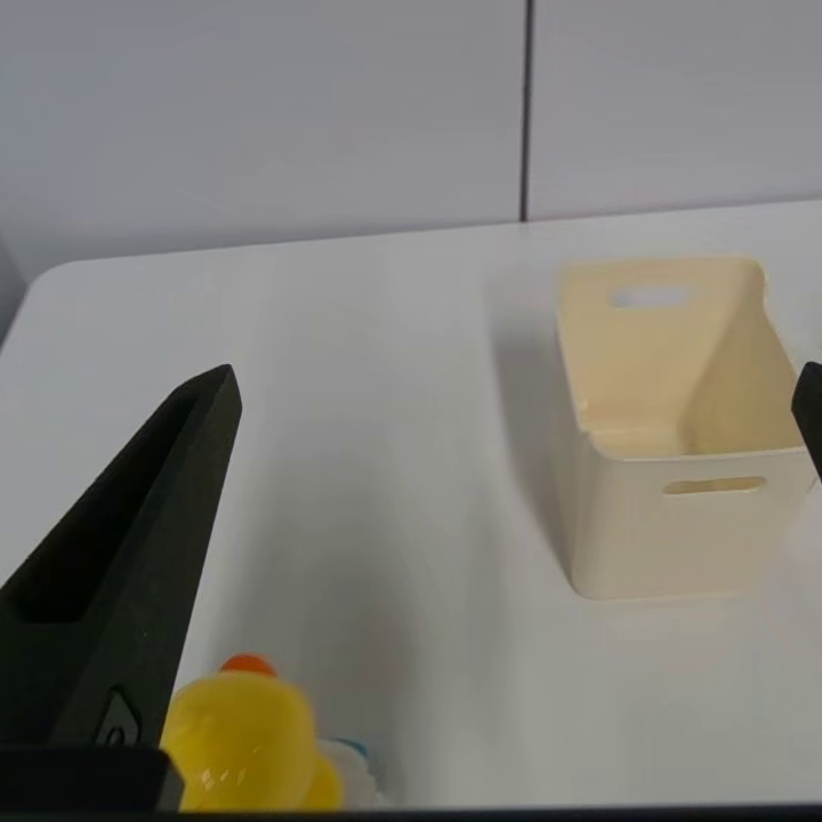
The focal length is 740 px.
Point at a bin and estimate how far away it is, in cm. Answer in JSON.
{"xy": [685, 472], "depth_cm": 27.6}
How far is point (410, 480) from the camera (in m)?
0.418
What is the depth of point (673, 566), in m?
0.339
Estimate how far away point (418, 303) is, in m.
0.520
